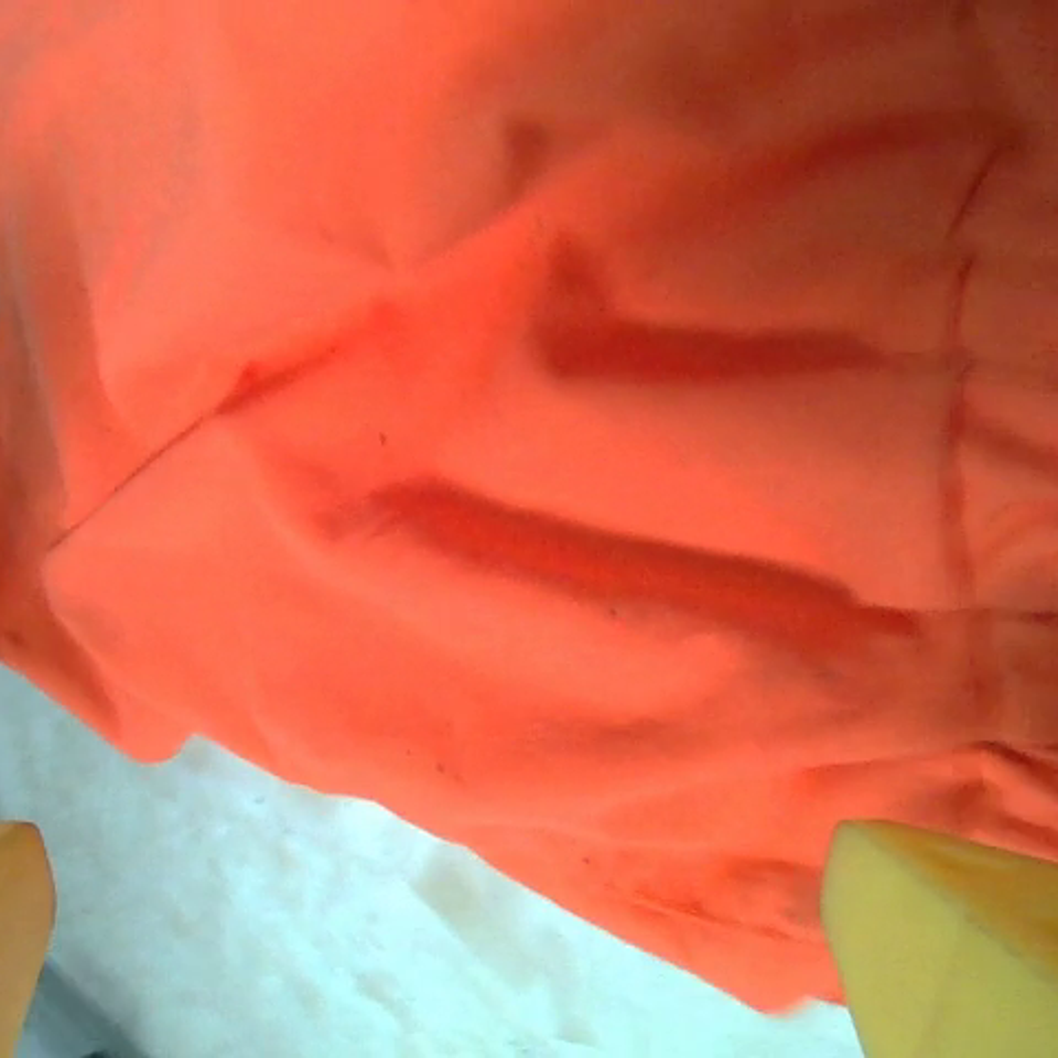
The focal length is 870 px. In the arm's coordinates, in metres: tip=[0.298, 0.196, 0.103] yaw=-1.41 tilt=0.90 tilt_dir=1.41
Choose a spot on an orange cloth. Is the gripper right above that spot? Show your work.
Orange cloth: pixel (347, 516)
Spot straight below the gripper: (742, 719)
Offset right in the picture ≈ -0.105 m
Offset up in the picture ≈ 0.018 m
Picture right, in the arm's axes = (cos(yaw), sin(yaw)) = (cos(-1.41), sin(-1.41)) = (0.160, -0.987)
Picture up, in the arm's axes = (-sin(yaw), cos(yaw)) = (0.987, 0.160)
Move = offset right × picture right + offset up × picture up = -0.105 × (0.160, -0.987) + 0.018 × (0.987, 0.160) = (0.001, 0.107) m
Target = tip + move = (0.298, 0.196) + (0.001, 0.107) = (0.299, 0.303) m
Length of the move = √(0.001² + 0.107²) = 0.107 m
Lined up (within 0.02 m)? 0.107 ≥ 0.02, so no
